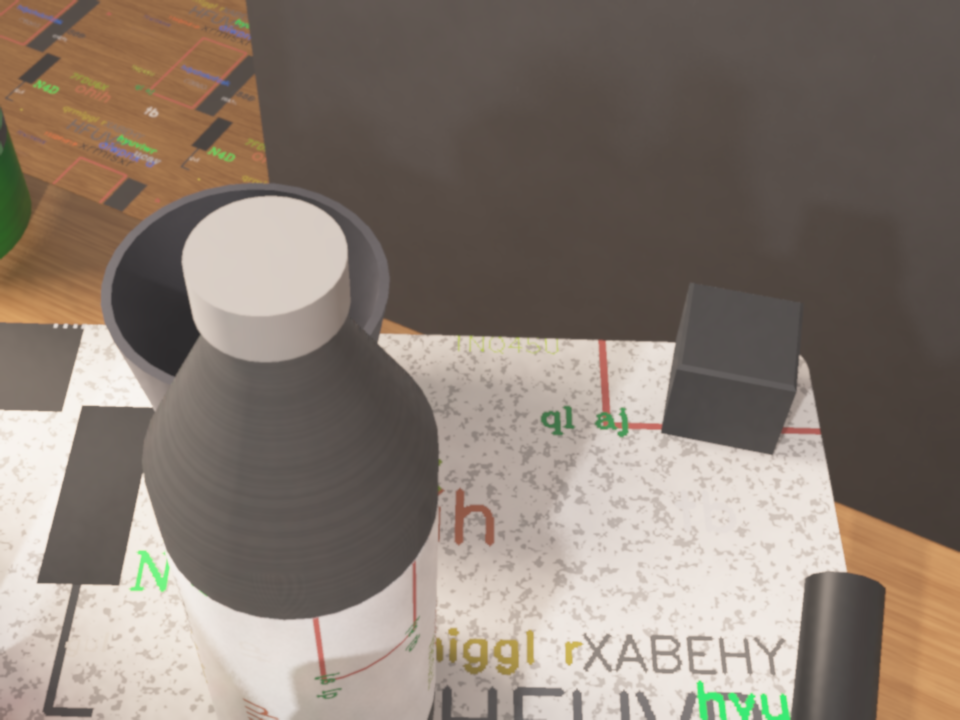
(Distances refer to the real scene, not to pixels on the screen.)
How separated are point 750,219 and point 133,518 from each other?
1.666 ft

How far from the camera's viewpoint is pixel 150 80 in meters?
1.845

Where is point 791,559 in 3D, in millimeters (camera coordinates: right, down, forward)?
(105, 67, 430)

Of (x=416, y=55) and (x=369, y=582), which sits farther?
(x=416, y=55)

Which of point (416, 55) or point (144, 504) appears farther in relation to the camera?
point (416, 55)

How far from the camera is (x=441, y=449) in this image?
0.453 m

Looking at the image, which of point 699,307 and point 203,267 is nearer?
point 203,267

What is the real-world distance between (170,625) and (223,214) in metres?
0.207

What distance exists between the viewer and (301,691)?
0.307 metres

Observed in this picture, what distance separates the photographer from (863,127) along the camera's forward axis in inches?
28.89

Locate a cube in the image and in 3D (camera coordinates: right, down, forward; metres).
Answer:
[733, 369], at (0.085, 0.003, 0.428)

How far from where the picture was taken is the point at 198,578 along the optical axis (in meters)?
0.276

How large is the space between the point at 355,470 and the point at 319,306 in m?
0.043

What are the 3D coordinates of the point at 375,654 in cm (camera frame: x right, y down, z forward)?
(-2.5, 7.0, 30.4)

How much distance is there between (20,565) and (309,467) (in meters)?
0.208

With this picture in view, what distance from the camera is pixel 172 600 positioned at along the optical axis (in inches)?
16.24

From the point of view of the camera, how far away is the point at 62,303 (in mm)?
489

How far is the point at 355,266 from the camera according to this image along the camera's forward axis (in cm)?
41.6
